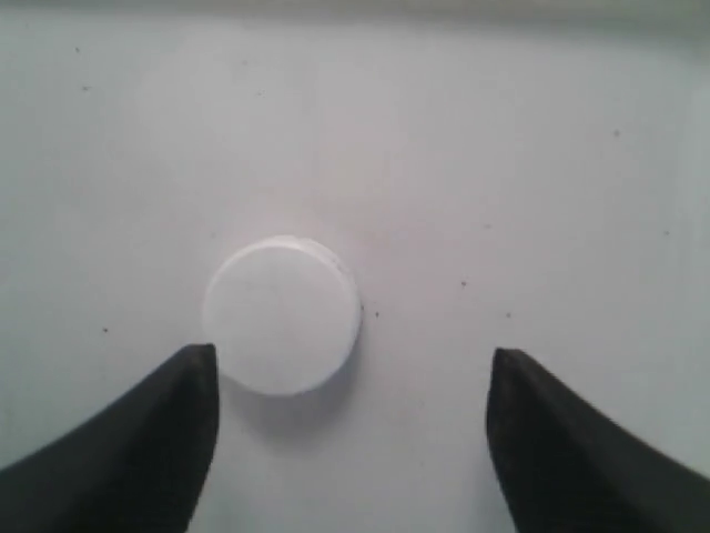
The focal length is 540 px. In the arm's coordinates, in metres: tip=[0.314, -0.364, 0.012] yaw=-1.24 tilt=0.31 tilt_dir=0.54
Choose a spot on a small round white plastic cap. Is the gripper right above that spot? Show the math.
Small round white plastic cap: at (284, 313)
Going straight down, the gripper lands at: (367, 344)
Offset right in the image: about -0.022 m
Offset up in the image: about 0.010 m
Image right, in the arm's axes = (cos(yaw), sin(yaw)) = (cos(-1.24), sin(-1.24)) = (0.325, -0.946)
Image up, in the arm's axes = (-sin(yaw), cos(yaw)) = (0.946, 0.325)
Move = offset right * image right + offset up * image up = -0.022 * (0.325, -0.946) + 0.010 * (0.946, 0.325) = (0.002, 0.024) m
New position = tip + move = (0.314, -0.364) + (0.002, 0.024) = (0.316, -0.340) m
Distance to move = sqrt(0.002^2 + 0.024^2) = 0.024 m
Lined up (within 0.02 m)? 0.024 >= 0.02, so no
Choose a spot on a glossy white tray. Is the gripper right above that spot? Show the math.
Glossy white tray: at (534, 167)
Going straight down, the gripper lands at: (367, 344)
Offset right in the image: about 0.046 m
Offset up in the image: about 0.051 m
Image right, in the arm's axes = (cos(yaw), sin(yaw)) = (cos(-1.24), sin(-1.24)) = (0.325, -0.946)
Image up, in the arm's axes = (-sin(yaw), cos(yaw)) = (0.946, 0.325)
Move = offset right * image right + offset up * image up = 0.046 * (0.325, -0.946) + 0.051 * (0.946, 0.325) = (0.063, -0.027) m
New position = tip + move = (0.314, -0.364) + (0.063, -0.027) = (0.377, -0.391) m
Distance to move = sqrt(0.063^2 + (-0.027)^2) = 0.069 m
Lined up (within 0.02 m)? 0.069 >= 0.02, so no
